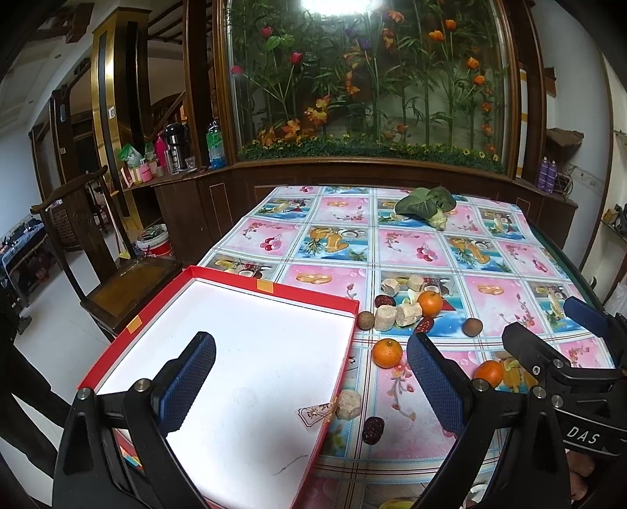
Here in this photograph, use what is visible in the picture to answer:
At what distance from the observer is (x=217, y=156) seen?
132.5cm

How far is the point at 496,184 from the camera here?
1064mm

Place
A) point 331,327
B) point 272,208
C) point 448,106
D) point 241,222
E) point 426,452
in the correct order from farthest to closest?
point 448,106 > point 272,208 > point 241,222 > point 331,327 > point 426,452

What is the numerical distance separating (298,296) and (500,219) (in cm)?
58.1

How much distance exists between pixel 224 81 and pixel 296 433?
162.4 centimetres

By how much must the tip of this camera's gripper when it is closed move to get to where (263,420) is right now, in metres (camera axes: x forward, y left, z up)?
(0.054, 0.043, -0.107)

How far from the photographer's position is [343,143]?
127.1 centimetres

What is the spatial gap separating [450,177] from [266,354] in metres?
1.361

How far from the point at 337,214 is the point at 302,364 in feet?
1.297

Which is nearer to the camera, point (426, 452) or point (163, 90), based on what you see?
point (426, 452)

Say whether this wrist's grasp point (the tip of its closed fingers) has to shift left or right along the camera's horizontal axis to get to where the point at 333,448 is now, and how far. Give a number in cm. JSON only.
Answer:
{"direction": "right", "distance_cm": 2.0}

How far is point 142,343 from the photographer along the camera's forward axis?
0.809 ft

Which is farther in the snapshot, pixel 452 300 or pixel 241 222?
pixel 241 222

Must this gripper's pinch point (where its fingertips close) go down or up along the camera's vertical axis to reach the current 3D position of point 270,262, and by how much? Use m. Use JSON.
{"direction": "up", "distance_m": 0.040}

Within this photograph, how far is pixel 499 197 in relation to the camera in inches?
43.40

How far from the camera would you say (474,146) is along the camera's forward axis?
1.085 metres

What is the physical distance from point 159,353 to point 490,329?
0.419 meters

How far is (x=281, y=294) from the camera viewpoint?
0.310 metres

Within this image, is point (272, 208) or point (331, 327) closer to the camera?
point (331, 327)

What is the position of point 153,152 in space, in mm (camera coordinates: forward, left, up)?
(1526, 1303, 937)

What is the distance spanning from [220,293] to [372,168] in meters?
1.166

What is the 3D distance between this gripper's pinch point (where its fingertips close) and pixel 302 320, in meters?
0.163

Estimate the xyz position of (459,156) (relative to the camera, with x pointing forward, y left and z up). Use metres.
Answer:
(1.126, -0.879, 0.644)

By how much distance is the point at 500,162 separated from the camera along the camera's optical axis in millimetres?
1036

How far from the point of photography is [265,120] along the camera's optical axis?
1.272 metres

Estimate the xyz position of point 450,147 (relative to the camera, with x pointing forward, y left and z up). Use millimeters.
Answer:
(1136, -823, 702)

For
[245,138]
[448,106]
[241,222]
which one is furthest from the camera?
[245,138]
